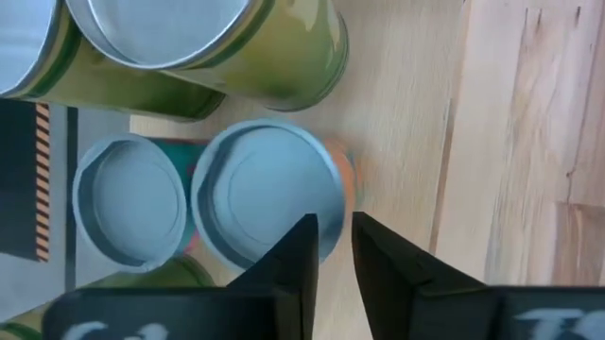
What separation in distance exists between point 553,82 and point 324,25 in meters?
0.25

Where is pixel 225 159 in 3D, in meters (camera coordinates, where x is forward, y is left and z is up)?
(0.119, 0.031, 0.005)

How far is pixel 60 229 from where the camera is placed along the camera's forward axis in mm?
1571

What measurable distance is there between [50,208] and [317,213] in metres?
1.99

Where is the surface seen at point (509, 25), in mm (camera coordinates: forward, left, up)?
(264, -178, 128)

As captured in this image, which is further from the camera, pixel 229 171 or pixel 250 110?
pixel 250 110

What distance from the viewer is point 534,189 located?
0.27 metres

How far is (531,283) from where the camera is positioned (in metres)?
0.27

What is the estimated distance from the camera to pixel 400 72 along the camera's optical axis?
0.15 m

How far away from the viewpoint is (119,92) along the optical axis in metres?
0.12

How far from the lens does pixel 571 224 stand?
260 millimetres

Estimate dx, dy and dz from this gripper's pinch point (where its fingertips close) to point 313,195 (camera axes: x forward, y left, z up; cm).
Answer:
(0.2, 0.7, 1.1)

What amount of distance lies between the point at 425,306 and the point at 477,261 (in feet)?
0.90

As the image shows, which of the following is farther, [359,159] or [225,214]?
[359,159]

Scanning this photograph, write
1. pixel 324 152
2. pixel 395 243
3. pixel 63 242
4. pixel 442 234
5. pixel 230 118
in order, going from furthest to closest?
pixel 63 242, pixel 442 234, pixel 230 118, pixel 324 152, pixel 395 243

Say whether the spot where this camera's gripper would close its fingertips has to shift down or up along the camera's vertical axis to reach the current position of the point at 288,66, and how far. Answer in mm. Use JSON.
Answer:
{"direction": "up", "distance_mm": 56}

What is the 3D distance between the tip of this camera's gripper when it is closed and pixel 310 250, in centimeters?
3.5

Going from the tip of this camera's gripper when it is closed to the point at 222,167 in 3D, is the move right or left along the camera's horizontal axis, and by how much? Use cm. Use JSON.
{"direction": "left", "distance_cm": 4.3}

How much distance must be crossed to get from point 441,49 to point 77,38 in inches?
5.81

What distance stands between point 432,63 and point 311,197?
0.09 meters

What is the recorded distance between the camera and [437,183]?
0.15 metres

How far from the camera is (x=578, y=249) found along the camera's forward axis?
0.26 metres

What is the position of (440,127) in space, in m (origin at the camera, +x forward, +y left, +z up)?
(0.149, -0.066, 0.023)

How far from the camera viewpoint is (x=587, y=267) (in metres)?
0.26

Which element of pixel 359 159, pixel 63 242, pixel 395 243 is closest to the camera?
pixel 395 243

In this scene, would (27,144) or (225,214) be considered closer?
(225,214)

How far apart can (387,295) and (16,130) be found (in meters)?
2.20
